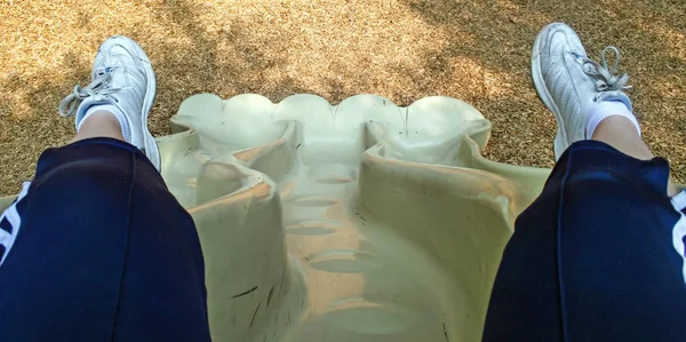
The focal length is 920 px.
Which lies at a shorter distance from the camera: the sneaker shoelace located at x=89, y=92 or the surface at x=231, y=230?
the surface at x=231, y=230

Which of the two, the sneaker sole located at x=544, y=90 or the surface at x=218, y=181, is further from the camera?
the sneaker sole located at x=544, y=90

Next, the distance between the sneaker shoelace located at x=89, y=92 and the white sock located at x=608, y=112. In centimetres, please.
86 cm

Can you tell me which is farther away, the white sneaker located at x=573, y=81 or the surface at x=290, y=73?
the surface at x=290, y=73

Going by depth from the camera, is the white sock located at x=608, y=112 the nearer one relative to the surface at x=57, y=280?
nope

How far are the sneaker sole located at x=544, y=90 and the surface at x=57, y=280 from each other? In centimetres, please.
102 cm

